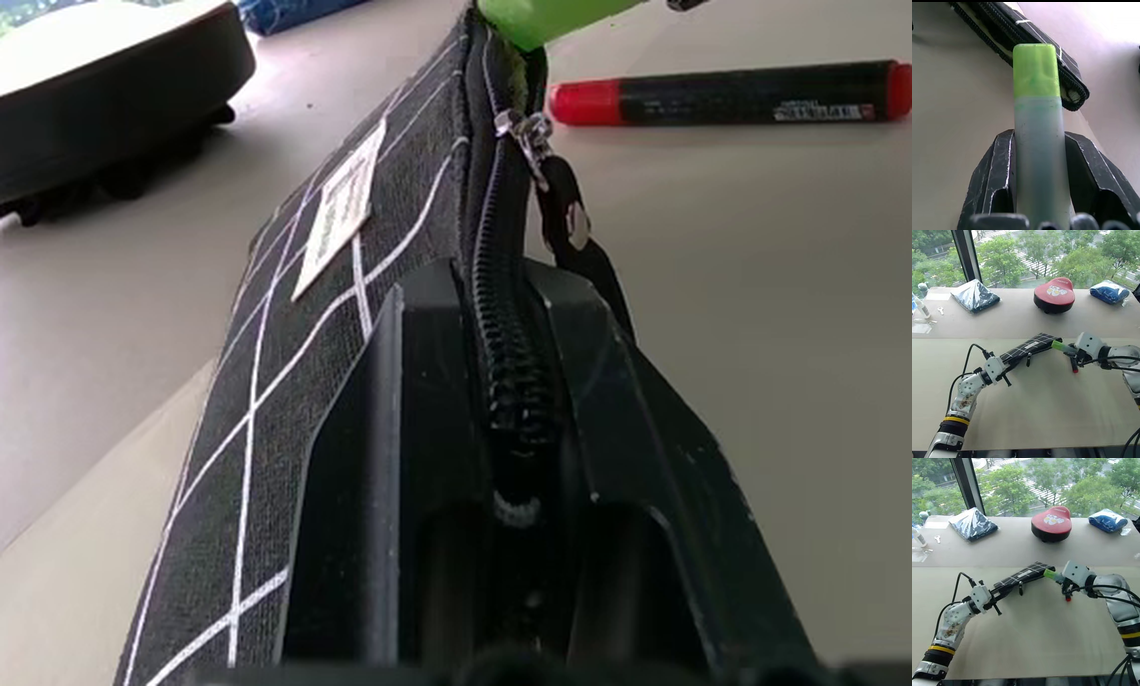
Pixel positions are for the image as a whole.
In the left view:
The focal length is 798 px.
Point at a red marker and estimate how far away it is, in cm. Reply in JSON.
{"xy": [738, 95], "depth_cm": 24.9}
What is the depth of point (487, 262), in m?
0.086
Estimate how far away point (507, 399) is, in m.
0.069
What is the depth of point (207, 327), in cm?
26.2
